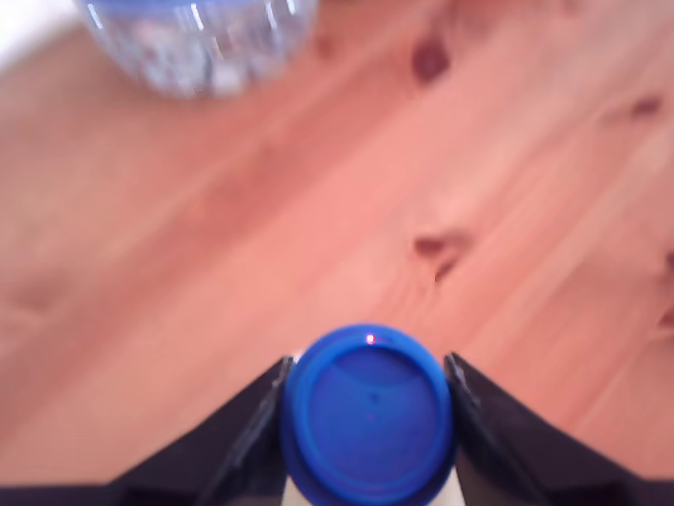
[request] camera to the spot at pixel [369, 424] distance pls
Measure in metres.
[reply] 0.111 m
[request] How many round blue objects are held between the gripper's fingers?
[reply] There is one round blue object between the fingers.
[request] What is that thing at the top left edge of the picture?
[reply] It looks like a clear, shiny container with some blue at its top, though it is blurry and only partly in view.
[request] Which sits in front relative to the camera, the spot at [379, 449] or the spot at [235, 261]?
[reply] The spot at [379, 449]
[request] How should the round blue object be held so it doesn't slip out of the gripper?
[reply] Grip it evenly from both sides with gentle, steady pressure.
